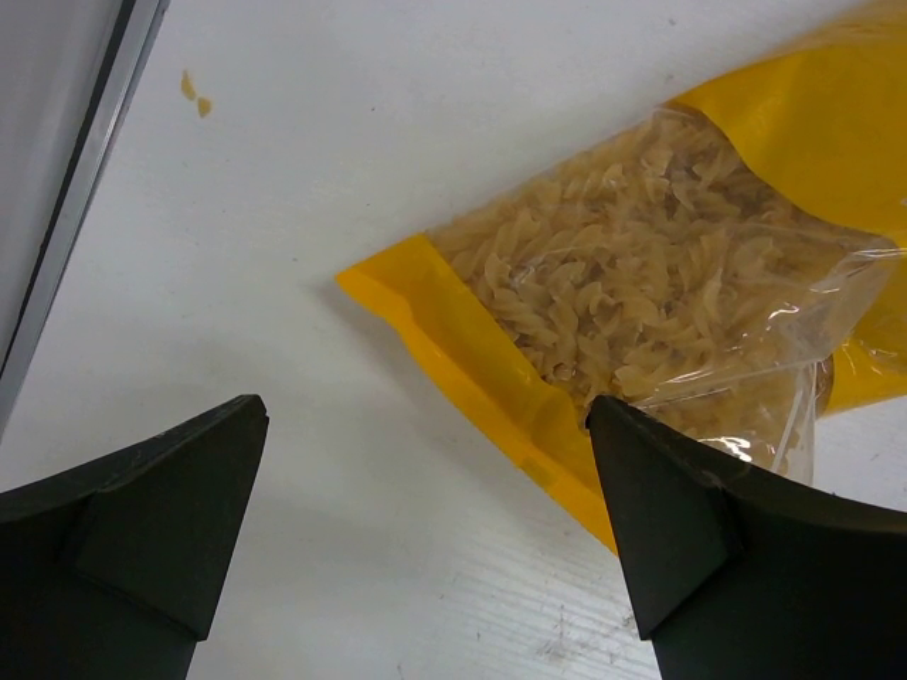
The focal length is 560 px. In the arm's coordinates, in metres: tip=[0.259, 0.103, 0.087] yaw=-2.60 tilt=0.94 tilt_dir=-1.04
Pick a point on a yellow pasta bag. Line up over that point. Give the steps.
Yellow pasta bag: pixel (703, 269)
Where the gripper would land: (439, 397)
Offset right in the picture ≈ 0.084 m
Offset up in the picture ≈ 0.042 m
Picture right, in the arm's axes = (cos(yaw), sin(yaw)) = (cos(-2.60), sin(-2.60)) = (-0.857, -0.516)
Picture up, in the arm's axes = (-sin(yaw), cos(yaw)) = (0.516, -0.857)
Move = offset right * picture right + offset up * picture up = 0.084 * (-0.857, -0.516) + 0.042 * (0.516, -0.857) = (-0.050, -0.079) m
Goal = tip + move = (0.259, 0.103) + (-0.050, -0.079) = (0.209, 0.024) m
Distance to move = sqrt((-0.050)^2 + (-0.079)^2) = 0.093 m
Lined up before moving (within 0.02 m)? 0.093 >= 0.02, so no
